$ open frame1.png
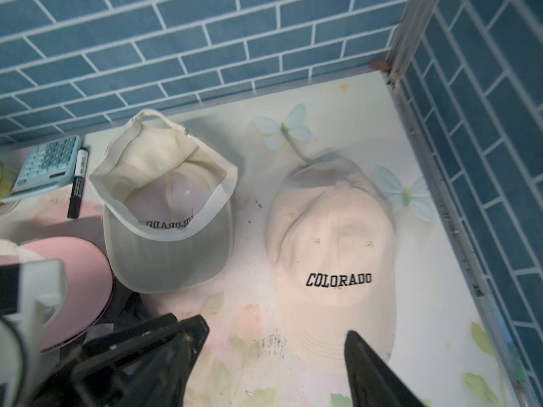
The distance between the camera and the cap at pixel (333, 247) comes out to 30.1 cm.
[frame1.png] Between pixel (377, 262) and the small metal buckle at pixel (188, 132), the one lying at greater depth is the small metal buckle at pixel (188, 132).
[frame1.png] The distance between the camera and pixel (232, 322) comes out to 34.6 cm.
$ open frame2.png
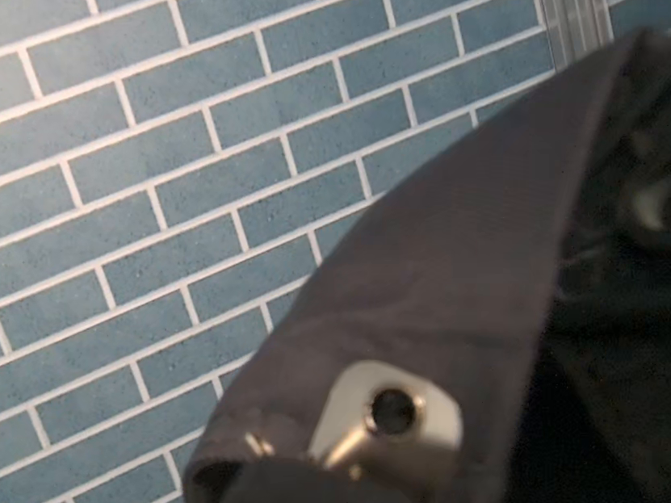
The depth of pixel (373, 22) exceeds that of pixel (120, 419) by 11.3 cm.
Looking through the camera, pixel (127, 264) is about 42.3 cm away.
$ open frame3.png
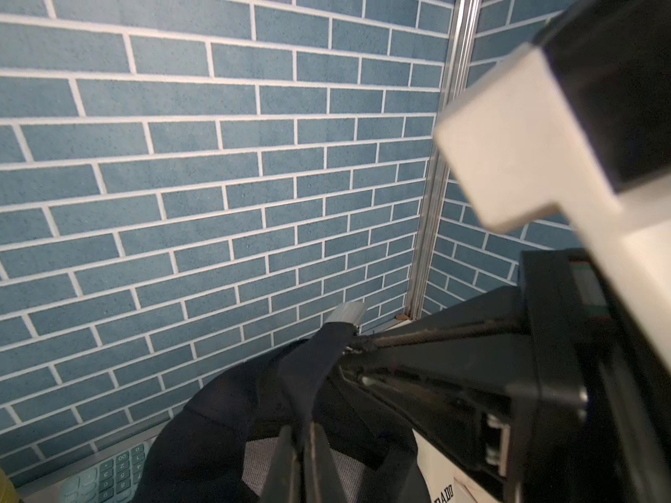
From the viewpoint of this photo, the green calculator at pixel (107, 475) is 35.4 cm away.
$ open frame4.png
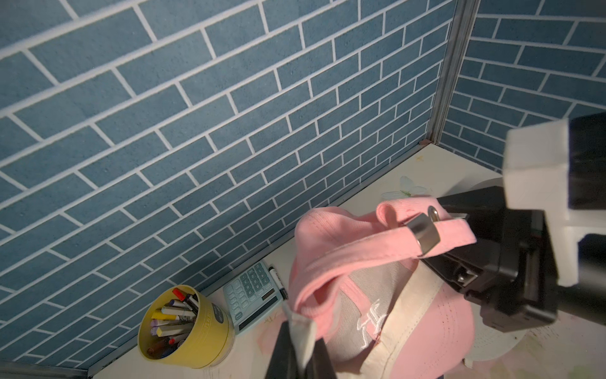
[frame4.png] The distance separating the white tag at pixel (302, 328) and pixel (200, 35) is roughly 36.1 cm.
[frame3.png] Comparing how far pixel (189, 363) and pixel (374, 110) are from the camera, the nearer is pixel (189, 363).
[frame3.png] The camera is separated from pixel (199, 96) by 36.5 cm.
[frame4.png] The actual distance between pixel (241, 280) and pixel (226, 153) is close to 30.8 cm.
